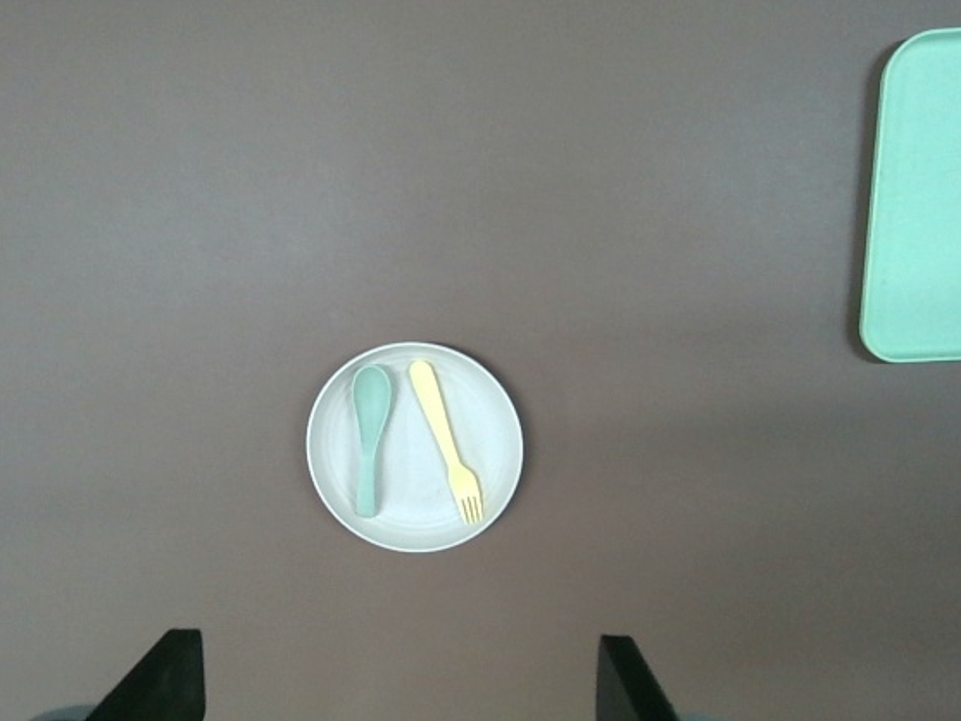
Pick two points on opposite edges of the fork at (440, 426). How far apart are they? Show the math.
Physical span ~ 16.4 cm
Edge pixels: (414, 361), (478, 521)
Apparent span = sqrt((478 - 414)**2 + (521 - 361)**2) = 172 px
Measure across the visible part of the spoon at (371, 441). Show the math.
Physical span ~ 14.5 cm
Edge pixels: (371, 366), (371, 516)
Apparent span = 516 - 366 = 150 px
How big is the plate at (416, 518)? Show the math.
Physical span ~ 20.1 cm
Edge pixels: (307, 446), (521, 446)
Apparent span = 521 - 307 = 214 px
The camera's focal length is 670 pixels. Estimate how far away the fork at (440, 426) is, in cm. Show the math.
Distance = focal length * physical span / apparent span = 670 * 16.4 / 172 = 63.9 cm
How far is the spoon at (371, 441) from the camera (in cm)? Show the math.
Distance = focal length * physical span / apparent span = 670 * 14.5 / 150 = 64.8 cm
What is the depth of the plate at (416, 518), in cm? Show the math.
Distance = focal length * physical span / apparent span = 670 * 20.1 / 214 = 62.9 cm
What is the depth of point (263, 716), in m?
0.70
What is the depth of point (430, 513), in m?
0.65
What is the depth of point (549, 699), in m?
0.68
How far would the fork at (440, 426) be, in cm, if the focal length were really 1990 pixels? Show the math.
Distance = focal length * physical span / apparent span = 1990 * 16.4 / 172 = 189.7 cm
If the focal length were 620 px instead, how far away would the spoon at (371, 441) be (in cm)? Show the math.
Distance = focal length * physical span / apparent span = 620 * 14.5 / 150 = 59.9 cm
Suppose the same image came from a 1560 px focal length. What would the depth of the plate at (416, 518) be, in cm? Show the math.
Distance = focal length * physical span / apparent span = 1560 * 20.1 / 214 = 146.5 cm
